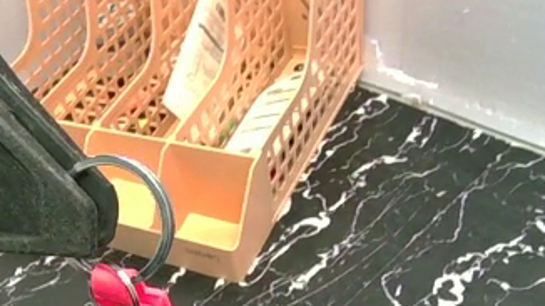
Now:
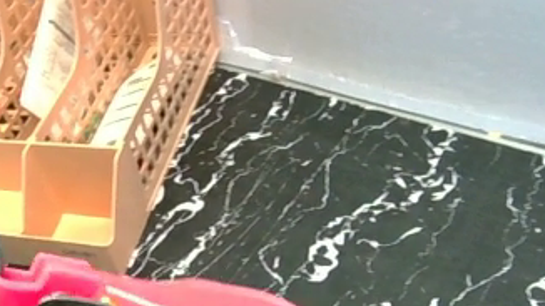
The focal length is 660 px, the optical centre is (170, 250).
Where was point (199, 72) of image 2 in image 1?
[340, 89]
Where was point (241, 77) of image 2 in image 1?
[382, 99]
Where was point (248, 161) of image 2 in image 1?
[380, 184]
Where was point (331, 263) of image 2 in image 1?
[456, 299]
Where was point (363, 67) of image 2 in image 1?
[514, 102]
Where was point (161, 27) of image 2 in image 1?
[311, 42]
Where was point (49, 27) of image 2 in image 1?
[198, 31]
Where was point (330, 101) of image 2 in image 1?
[473, 133]
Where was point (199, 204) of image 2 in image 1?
[325, 221]
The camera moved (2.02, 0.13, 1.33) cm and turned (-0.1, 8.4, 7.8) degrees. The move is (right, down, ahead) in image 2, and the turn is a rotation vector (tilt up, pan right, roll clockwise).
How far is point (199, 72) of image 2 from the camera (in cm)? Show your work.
Match in image 1: (340, 89)
Lens distortion: small
With the camera's turn undone = (340, 89) rotated by (0.1, -8.4, -7.8) degrees = (218, 77)
Shift in x = 218 - 199 = 19 px
Pixels from centre = 218 - 170 = 48 px
Depth = (focal length * move right - pixels from centre * move ahead) / shift = (660 * 2.02 - 48 * 1.33) / 19 = (1333.2 - 63.84) / 19 = 1269.36 / 19 = 66.8 cm
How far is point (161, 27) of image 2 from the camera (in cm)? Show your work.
Match in image 1: (311, 42)
Lens distortion: small
With the camera's turn undone = (311, 42) rotated by (0.1, -8.4, -7.8) degrees = (184, 34)
Shift in x = 184 - 161 = 23 px
Pixels from centre = 184 - 170 = 14 px
Depth = (focal length * move right - pixels from centre * move ahead) / shift = (660 * 2.02 - 14 * 1.33) / 23 = (1333.2 - 18.62) / 23 = 1314.58 / 23 = 57.2 cm
